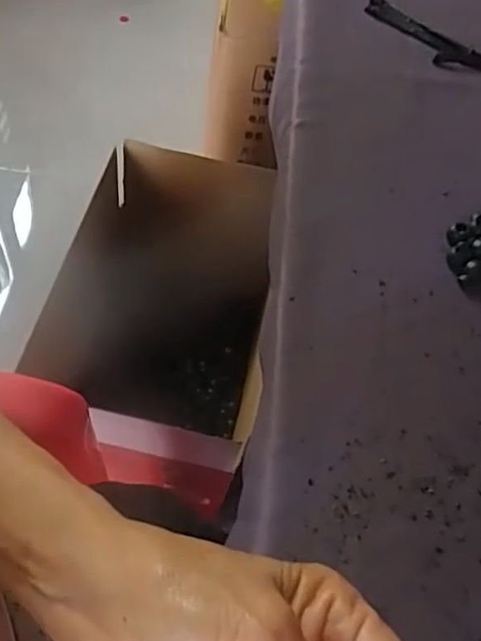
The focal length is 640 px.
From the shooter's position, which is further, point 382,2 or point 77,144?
point 77,144

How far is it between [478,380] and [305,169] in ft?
0.652

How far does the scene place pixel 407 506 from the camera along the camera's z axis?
0.354m

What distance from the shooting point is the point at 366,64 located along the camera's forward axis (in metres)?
0.562

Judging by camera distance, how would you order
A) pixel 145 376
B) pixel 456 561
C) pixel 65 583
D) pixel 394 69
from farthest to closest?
pixel 145 376
pixel 394 69
pixel 456 561
pixel 65 583

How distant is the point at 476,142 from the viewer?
512 mm

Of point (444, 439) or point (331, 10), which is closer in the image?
point (444, 439)

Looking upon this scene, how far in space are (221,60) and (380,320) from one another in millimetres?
728

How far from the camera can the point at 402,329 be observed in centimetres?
41.7

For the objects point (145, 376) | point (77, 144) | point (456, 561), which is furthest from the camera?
point (77, 144)

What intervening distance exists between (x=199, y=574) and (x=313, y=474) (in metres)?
0.171

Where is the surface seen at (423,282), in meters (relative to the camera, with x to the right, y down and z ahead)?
(0.122, -0.025, 0.438)

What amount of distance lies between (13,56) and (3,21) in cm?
8.9

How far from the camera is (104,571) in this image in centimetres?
20.2

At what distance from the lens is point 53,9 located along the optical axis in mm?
1646

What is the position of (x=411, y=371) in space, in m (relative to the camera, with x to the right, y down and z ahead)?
(0.105, 0.032, 0.400)

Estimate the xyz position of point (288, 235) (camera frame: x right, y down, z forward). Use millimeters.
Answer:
(33, -59, 445)

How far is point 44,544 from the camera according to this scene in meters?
0.219

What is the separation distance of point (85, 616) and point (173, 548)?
3.6 cm

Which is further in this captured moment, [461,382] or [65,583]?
[461,382]

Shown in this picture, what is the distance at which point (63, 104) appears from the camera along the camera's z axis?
1823mm

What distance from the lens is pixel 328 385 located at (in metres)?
0.387

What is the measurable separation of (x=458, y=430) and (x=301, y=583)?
0.684 ft
